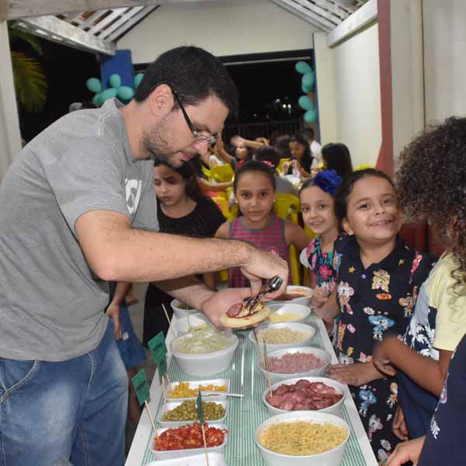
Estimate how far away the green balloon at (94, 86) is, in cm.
989.8
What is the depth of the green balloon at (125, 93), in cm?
976.6
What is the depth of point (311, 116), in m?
10.328
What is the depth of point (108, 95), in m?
9.695
